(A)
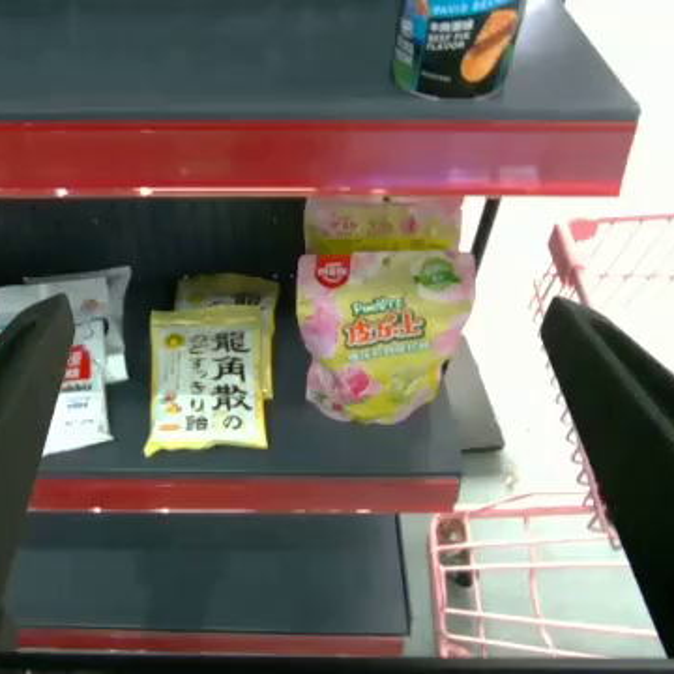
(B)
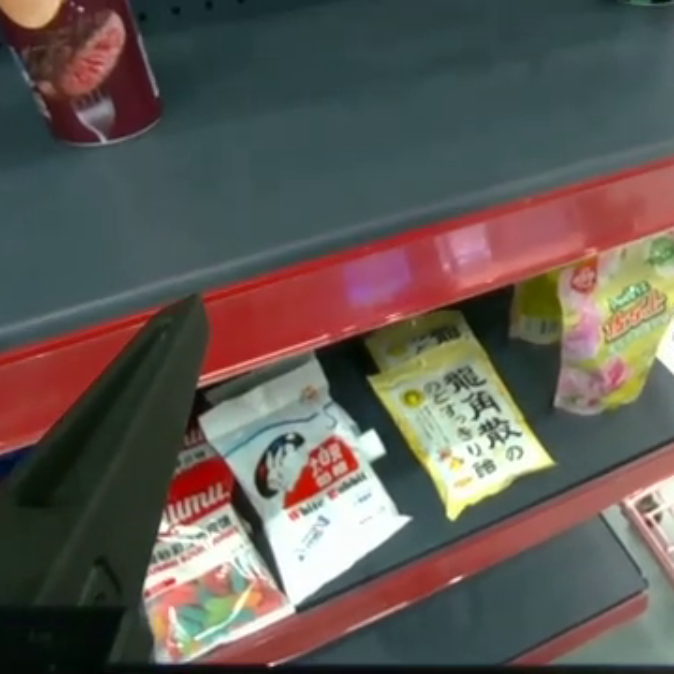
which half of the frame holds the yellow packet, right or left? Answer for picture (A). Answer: left
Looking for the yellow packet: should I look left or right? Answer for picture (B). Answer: right
